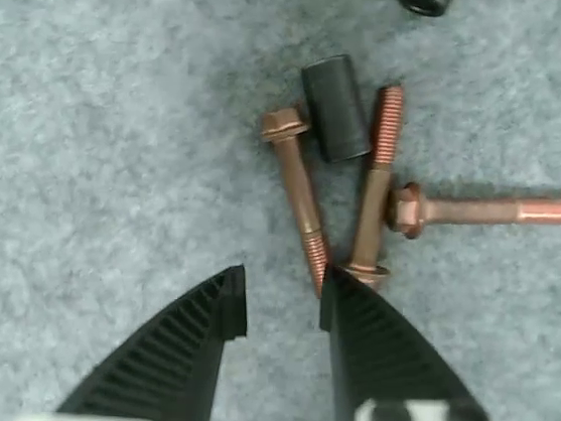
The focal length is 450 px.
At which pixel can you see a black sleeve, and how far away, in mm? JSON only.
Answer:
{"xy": [334, 110], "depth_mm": 154}

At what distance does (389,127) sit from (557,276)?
9.1 cm

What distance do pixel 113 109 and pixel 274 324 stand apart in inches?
4.09

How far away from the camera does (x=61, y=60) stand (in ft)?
0.542

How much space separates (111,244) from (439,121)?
134mm

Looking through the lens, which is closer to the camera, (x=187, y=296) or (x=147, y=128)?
(x=187, y=296)

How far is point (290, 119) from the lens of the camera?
0.153 meters

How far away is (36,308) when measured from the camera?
181mm

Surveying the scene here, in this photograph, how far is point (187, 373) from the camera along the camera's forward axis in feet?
0.295

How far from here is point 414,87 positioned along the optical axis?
16.7 centimetres

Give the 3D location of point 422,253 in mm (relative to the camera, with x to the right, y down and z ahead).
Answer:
(55, 17, 179)

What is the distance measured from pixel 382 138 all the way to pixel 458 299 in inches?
2.85

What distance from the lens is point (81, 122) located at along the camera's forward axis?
0.169 m

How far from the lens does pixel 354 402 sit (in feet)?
0.263

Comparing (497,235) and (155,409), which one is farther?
(497,235)

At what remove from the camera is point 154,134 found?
16.9 centimetres

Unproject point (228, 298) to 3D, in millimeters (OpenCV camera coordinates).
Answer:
(-14, 23, 117)

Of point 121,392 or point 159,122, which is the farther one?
point 159,122
